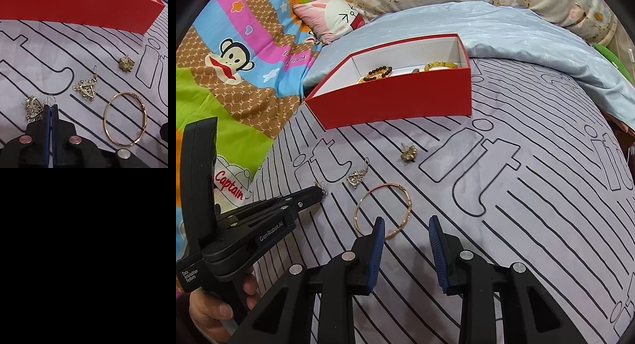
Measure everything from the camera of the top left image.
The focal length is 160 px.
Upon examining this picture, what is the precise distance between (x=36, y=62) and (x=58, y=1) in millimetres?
74

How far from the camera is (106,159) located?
0.075m

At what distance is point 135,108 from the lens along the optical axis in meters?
0.170

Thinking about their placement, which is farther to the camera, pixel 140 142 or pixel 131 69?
pixel 131 69

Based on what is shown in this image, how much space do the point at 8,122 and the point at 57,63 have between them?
77 mm

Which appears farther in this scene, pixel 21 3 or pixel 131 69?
pixel 131 69

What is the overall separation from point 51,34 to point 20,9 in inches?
1.88

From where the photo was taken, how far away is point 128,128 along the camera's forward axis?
0.513 feet

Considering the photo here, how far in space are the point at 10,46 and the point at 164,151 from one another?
0.713ft

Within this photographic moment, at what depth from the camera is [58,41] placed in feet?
0.559

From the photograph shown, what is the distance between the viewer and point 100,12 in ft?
0.597

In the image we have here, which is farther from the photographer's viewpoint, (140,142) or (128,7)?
(128,7)

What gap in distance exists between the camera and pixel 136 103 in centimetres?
17.4

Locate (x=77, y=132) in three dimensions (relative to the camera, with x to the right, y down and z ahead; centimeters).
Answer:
(-0.5, 4.3, 13.5)

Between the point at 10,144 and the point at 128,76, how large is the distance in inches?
6.00

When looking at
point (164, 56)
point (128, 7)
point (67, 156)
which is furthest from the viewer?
point (164, 56)

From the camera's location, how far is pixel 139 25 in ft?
0.718

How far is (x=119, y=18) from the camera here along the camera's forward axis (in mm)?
199

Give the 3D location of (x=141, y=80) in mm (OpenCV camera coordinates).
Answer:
(74, -3, 191)

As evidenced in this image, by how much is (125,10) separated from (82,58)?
91 millimetres

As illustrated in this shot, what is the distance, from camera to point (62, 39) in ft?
0.569

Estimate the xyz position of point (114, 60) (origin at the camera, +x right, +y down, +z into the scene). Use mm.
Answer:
(38, -27, 188)

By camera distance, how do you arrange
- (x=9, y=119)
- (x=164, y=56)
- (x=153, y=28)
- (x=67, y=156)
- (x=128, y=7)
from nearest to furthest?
(x=67, y=156) < (x=9, y=119) < (x=128, y=7) < (x=164, y=56) < (x=153, y=28)
